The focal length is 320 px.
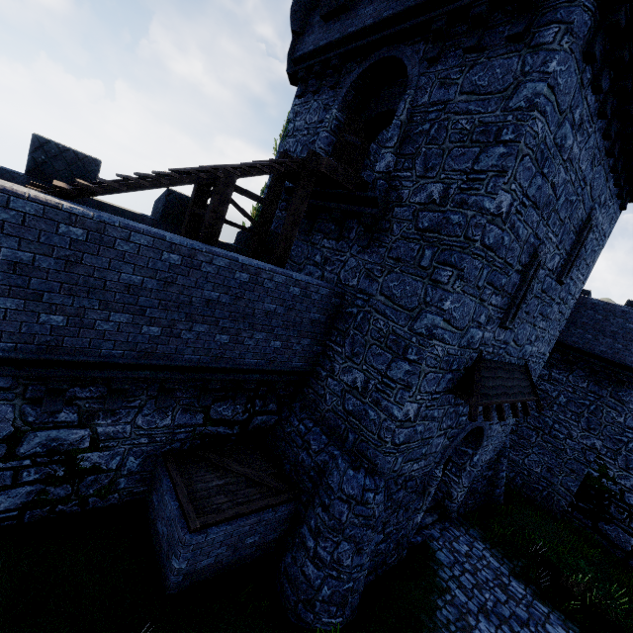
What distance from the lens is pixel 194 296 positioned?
6.52 metres

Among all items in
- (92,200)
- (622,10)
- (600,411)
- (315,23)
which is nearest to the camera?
(622,10)

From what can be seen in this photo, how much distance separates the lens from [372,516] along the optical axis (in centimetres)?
723

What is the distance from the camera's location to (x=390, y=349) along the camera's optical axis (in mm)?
7715

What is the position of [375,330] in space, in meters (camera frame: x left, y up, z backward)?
(-1.51, -0.37, -8.12)

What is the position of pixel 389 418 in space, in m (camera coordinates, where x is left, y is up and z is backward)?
(-1.72, -2.43, -7.50)

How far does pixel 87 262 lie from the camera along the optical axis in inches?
207

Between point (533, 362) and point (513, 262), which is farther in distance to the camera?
point (533, 362)

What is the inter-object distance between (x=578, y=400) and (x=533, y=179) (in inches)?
555

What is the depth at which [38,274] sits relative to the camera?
4.92 metres

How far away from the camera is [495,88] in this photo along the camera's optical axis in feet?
22.3

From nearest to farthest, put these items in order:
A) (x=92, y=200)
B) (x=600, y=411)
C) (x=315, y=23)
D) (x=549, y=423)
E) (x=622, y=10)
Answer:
(x=622, y=10)
(x=92, y=200)
(x=315, y=23)
(x=600, y=411)
(x=549, y=423)

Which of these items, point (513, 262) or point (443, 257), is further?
point (513, 262)

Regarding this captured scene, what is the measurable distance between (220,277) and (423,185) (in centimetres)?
533

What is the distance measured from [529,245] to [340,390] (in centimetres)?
616

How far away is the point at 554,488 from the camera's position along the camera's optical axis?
16.0 meters

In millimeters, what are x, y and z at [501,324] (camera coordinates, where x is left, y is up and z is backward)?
(-5122, -232, -8742)

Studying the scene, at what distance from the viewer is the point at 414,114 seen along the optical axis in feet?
27.0

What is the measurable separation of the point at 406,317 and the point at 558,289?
7068 mm

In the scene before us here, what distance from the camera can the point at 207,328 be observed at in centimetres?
695

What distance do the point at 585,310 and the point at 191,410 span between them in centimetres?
1846

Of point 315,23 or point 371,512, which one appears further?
point 315,23

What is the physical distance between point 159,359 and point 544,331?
12724 mm
